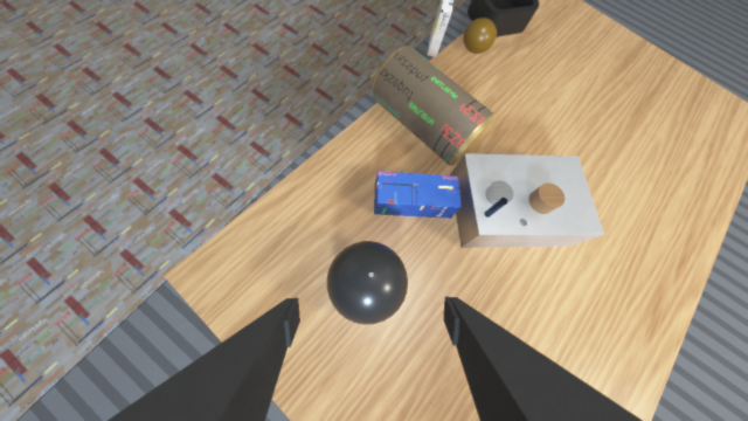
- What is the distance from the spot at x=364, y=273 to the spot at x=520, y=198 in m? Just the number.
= 0.17
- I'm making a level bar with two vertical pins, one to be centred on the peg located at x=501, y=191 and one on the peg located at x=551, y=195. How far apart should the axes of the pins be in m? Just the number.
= 0.04
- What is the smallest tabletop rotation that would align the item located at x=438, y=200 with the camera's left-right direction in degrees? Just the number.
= 1
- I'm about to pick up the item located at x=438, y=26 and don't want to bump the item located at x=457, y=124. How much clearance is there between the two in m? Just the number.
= 0.06
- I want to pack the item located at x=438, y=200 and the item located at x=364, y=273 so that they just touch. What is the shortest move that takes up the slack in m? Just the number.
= 0.04
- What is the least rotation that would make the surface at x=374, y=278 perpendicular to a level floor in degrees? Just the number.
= 83
